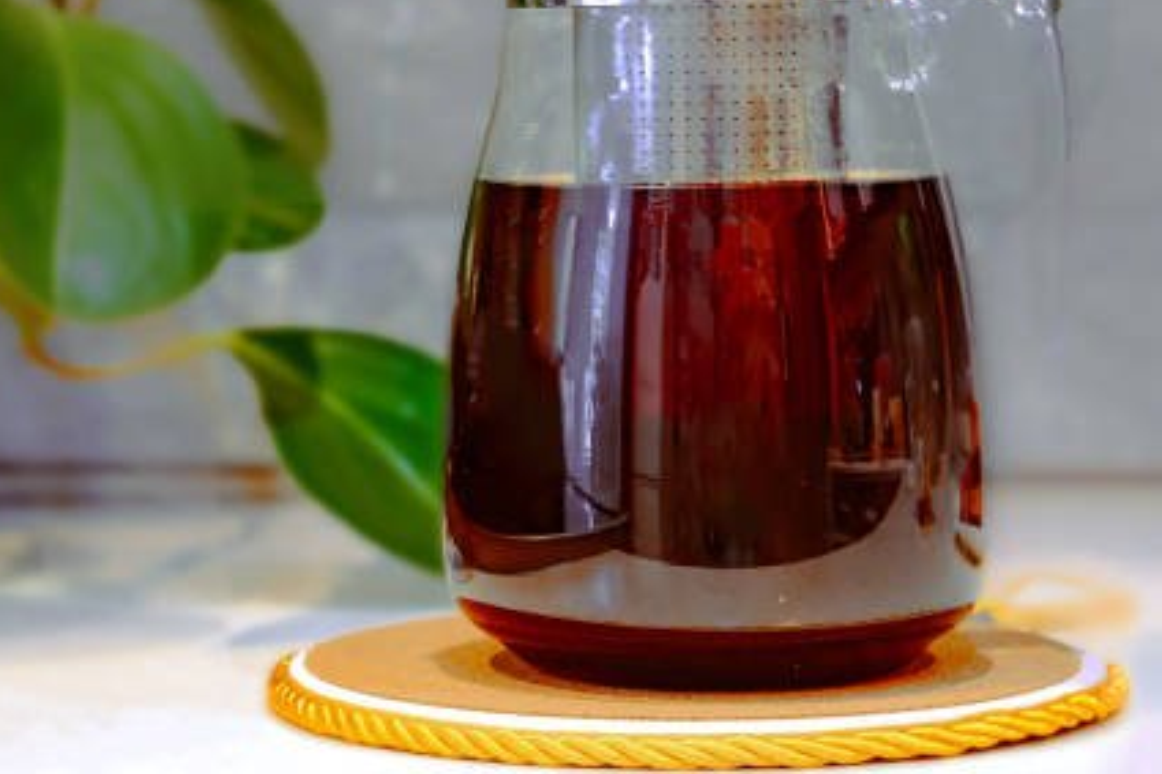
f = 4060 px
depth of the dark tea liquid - 83 cm
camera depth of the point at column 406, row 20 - 128 cm
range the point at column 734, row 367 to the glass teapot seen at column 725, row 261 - 2 cm
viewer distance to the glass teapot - 83 cm
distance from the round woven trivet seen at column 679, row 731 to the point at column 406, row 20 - 49 cm
